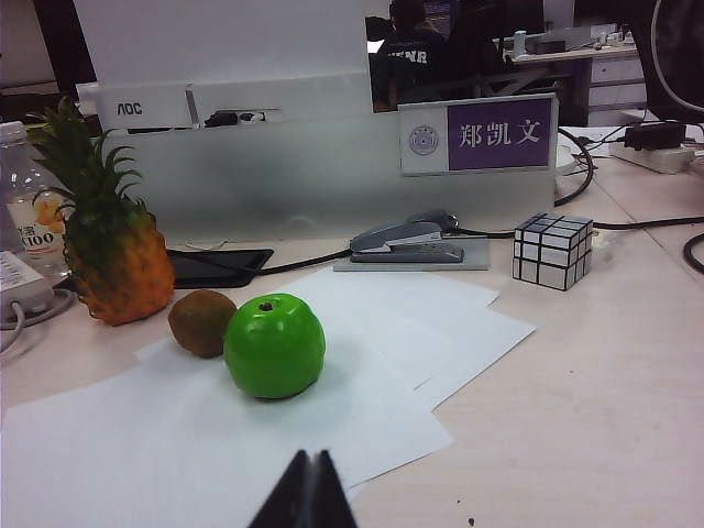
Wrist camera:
**Which way should a wrist camera swing, left or right, to re-center its view from the kiwi to the silver cube @ (552,249)?
(1) right (2) left**
(1)

**Nudge the kiwi a little rightward in the picture: are the silver cube @ (552,249) and the kiwi then closer together or further apart?
(1) further apart (2) closer together**
(2)

